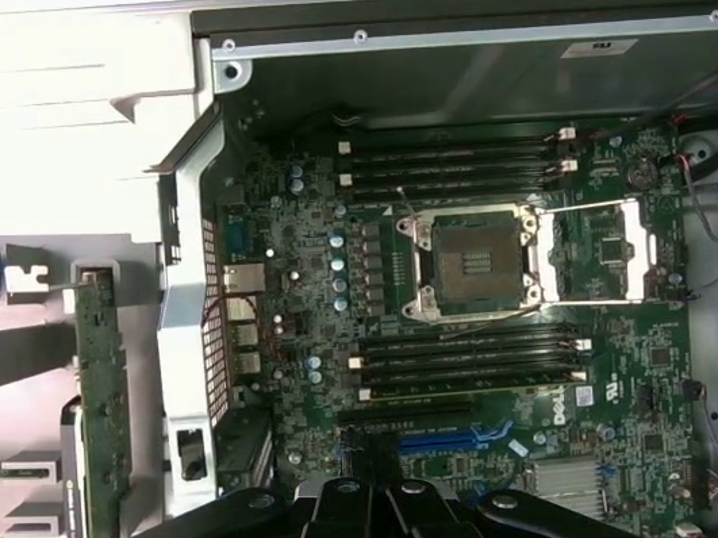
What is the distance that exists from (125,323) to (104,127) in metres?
0.136

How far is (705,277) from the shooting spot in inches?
14.50

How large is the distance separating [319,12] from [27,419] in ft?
1.077

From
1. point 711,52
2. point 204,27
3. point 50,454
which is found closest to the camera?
point 204,27

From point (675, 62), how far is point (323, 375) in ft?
0.854

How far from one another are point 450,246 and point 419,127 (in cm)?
8.0

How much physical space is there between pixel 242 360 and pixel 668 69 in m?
0.286

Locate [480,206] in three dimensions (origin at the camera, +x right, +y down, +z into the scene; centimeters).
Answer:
(8.0, -4.1, 35.5)

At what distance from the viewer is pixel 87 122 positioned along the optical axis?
36.2cm

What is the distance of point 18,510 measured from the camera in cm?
33.7

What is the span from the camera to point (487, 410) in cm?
35.5

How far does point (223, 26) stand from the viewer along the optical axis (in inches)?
7.87

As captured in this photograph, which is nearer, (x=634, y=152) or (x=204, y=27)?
(x=204, y=27)

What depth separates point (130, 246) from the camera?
1.173 ft

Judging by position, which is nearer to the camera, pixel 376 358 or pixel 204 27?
pixel 204 27

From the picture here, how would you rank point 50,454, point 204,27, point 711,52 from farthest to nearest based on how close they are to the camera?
point 50,454 > point 711,52 > point 204,27

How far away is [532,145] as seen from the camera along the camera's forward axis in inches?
13.99

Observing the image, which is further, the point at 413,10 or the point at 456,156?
the point at 456,156

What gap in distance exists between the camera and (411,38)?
0.208m

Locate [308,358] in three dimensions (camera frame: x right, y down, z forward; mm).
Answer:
(-33, 59, 348)

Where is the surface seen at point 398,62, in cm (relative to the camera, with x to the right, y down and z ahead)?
(1.6, -8.7, 22.9)

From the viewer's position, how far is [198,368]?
198mm

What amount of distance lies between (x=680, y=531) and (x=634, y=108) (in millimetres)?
285
